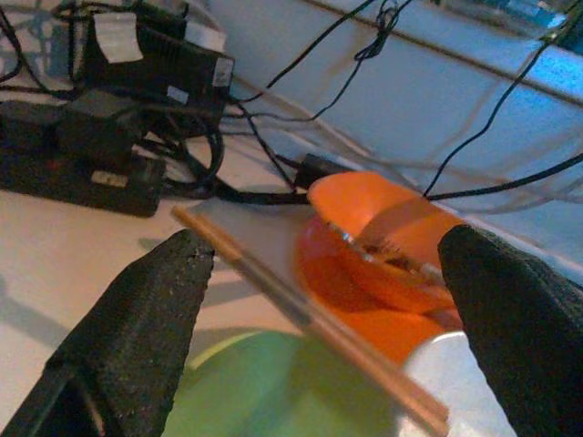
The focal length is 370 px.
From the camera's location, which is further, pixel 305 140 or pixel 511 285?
pixel 305 140

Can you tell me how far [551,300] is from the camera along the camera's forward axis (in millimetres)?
66

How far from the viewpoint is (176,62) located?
413mm

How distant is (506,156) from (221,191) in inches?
12.70

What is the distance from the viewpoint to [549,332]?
0.063 metres

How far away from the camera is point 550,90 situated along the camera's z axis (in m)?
0.383

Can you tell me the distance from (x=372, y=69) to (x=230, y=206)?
248mm

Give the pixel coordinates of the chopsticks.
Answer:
[301,314]

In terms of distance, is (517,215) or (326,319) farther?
(517,215)

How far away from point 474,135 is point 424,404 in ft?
1.212

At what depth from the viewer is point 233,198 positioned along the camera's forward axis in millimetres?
353

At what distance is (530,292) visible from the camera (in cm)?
6.9

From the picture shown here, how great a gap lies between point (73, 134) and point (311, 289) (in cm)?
20.5

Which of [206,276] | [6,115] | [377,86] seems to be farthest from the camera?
[377,86]

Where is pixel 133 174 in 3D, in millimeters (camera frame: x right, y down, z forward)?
(-128, -37, 289)

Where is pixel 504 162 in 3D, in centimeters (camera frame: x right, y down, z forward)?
(24.0, -6.8, 42.7)

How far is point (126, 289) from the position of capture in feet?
0.233

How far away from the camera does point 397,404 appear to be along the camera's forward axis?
13.9 centimetres
